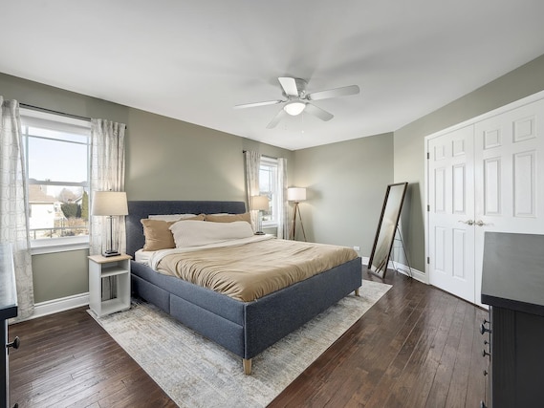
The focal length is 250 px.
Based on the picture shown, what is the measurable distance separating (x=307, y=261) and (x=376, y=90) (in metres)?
2.23

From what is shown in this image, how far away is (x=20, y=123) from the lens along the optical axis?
257 cm

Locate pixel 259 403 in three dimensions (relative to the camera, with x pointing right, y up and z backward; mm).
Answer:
(-85, -1290, -1598)

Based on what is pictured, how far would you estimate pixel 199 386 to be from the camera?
1.73 meters

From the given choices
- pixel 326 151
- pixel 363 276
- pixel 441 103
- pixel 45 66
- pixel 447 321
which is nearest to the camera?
pixel 45 66

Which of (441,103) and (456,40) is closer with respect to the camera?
(456,40)

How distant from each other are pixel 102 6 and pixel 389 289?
4455mm

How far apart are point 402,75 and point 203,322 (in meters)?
3.21

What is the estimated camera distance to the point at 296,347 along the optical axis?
7.38ft

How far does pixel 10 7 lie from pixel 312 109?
8.65 feet

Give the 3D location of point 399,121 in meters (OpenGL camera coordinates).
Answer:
(2.17, 1.41, -4.41)

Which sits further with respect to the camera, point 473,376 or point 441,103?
point 441,103

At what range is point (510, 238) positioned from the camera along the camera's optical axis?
1.93 m

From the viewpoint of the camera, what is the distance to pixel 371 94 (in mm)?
3203

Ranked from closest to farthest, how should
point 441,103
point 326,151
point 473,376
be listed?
point 473,376
point 441,103
point 326,151

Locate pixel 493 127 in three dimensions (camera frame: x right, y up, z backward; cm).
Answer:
(254, 88, -302)

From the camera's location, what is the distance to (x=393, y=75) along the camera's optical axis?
2.76m

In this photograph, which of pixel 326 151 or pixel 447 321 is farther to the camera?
pixel 326 151

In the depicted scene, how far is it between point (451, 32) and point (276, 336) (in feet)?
9.40

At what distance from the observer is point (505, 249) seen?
151 centimetres

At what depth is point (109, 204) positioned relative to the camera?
2.82 m

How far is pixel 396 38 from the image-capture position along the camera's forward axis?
213 cm

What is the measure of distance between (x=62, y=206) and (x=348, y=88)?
358 centimetres
